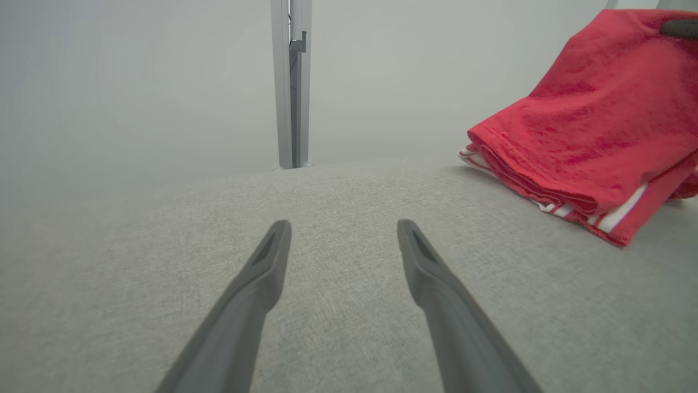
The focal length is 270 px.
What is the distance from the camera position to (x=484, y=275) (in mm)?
163

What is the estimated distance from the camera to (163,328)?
0.397ft

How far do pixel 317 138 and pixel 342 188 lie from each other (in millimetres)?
366

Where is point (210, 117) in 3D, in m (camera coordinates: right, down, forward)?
(-0.253, -0.162, 0.474)

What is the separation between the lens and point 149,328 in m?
0.120

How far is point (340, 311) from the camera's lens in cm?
13.6

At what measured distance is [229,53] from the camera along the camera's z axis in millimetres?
444

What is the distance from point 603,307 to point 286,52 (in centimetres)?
55.2

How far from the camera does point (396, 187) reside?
26.3 centimetres

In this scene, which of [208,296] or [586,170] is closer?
[208,296]

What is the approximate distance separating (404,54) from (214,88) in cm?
40.3

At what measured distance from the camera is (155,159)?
1.520 ft

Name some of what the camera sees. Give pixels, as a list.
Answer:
- garment (594, 120)

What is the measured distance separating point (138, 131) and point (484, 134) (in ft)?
1.709

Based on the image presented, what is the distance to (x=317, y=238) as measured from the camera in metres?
0.185

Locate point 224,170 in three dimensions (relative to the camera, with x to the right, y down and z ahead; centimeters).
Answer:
(-25.1, -7.4, 52.6)

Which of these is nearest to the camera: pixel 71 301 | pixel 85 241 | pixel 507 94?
pixel 71 301

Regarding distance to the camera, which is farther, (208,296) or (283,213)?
(283,213)
